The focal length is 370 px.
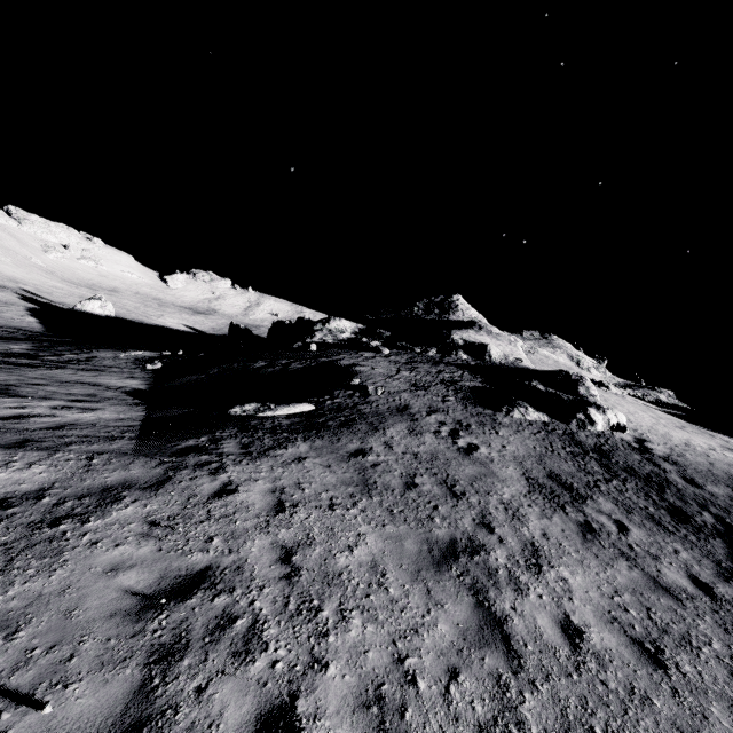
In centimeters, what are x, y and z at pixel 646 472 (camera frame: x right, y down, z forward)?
(1006, 381, 1317)

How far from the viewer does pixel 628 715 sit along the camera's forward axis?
400cm

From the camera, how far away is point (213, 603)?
4.29 m

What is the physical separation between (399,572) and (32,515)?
209 inches

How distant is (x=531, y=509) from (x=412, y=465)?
9.79ft

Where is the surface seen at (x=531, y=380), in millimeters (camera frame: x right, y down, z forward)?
(10830, 937, 23984)

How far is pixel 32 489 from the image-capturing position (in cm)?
572

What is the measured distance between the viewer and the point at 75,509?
5430 mm

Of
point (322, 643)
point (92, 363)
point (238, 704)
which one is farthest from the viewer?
point (92, 363)

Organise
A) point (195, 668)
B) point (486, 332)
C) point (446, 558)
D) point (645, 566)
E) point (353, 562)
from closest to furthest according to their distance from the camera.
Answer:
point (195, 668) < point (353, 562) < point (446, 558) < point (645, 566) < point (486, 332)

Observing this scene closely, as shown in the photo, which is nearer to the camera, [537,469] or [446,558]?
[446,558]

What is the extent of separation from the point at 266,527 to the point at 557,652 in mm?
4380

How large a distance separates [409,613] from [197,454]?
5509 millimetres

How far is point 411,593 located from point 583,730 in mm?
2188

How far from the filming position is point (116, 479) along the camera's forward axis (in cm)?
639

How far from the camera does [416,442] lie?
11.7 meters

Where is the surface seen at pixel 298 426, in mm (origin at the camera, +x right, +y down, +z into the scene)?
(-2157, 1903, 11602)

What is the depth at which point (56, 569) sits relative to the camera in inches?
169

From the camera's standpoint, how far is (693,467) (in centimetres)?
1457

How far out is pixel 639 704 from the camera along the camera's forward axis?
164 inches

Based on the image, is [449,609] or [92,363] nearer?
[449,609]

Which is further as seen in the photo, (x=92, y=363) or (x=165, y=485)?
(x=92, y=363)

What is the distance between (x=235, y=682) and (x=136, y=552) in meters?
2.28
